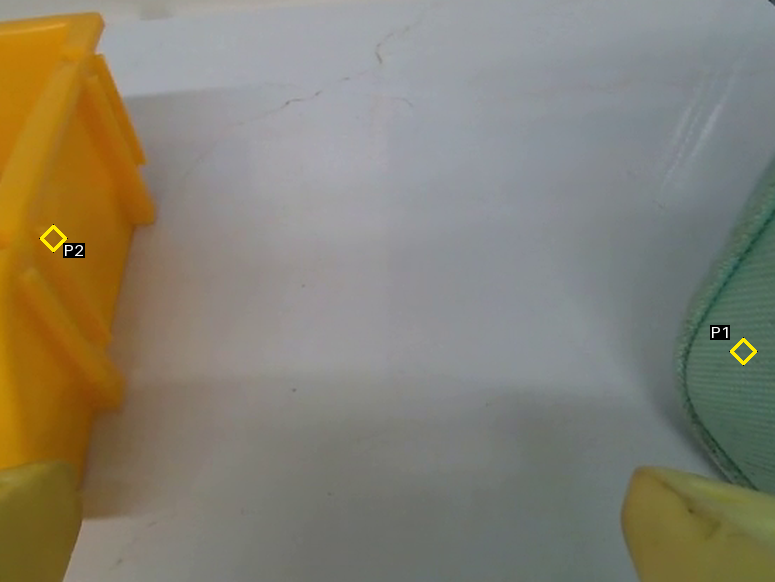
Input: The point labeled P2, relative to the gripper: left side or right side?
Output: Left, as far as I can tell.
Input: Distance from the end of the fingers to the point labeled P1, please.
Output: The gap is 0.112 m.
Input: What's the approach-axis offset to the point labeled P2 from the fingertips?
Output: 0.069 m more.
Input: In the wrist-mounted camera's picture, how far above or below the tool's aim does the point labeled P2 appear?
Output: 0.019 m up in the tool frame.
